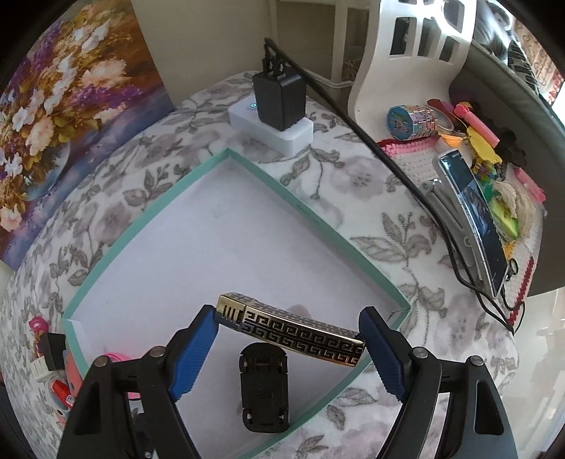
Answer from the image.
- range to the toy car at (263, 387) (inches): 5.2
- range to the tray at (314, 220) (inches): 7.2
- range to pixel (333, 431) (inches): 5.3
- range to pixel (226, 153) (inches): 8.3
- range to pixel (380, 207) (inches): 8.3
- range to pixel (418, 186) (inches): 8.4
